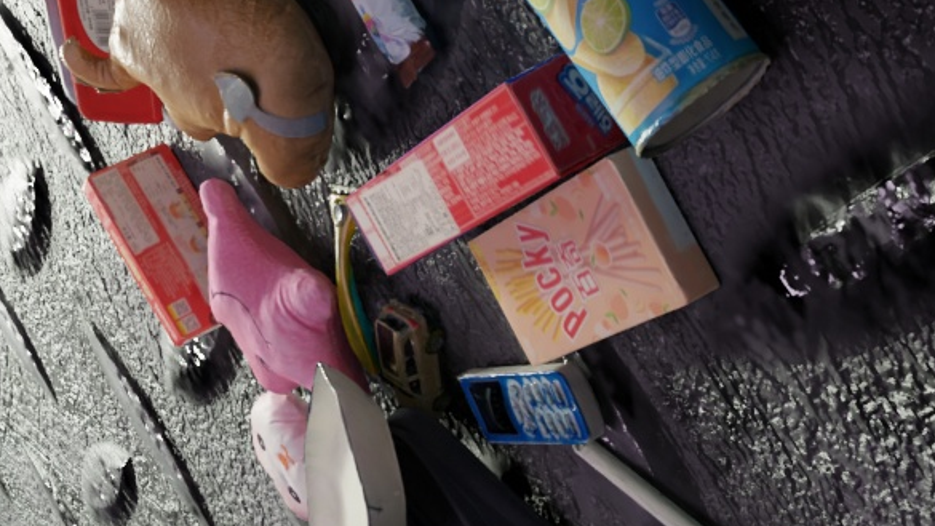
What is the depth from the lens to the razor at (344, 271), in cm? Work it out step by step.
Edges: (337, 186), (367, 375)
Physical span across the line of sight ≈ 12.7 cm
Span in pixels = √((367 - 337)² + (375 - 186)²) = 191 px
Focal length ≈ 1470 px
Depth = focal length × physical span / span in pixels = 1470 × 12.7 / 191 = 97.7 cm
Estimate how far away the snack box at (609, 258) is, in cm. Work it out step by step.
Edges: (501, 310), (682, 211)
Physical span across the line of sight ≈ 11.1 cm
Span in pixels = √((682 - 501)² + (310 - 211)²) = 206 px
Depth = focal length × physical span / span in pixels = 1470 × 11.1 / 206 = 79.2 cm
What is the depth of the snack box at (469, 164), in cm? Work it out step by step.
Edges: (361, 230), (597, 95)
Physical span across the line of sight ≈ 15.0 cm
Span in pixels = √((597 - 361)² + (230 - 95)²) = 272 px
Depth = focal length × physical span / span in pixels = 1470 × 15.0 / 272 = 81.1 cm
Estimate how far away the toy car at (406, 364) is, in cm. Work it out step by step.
Edges: (404, 301), (411, 405)
Physical span across the line of sight ≈ 7.0 cm
Span in pixels = √((411 - 404)² + (405 - 301)²) = 104 px
Depth = focal length × physical span / span in pixels = 1470 × 7.0 / 104 = 98.9 cm
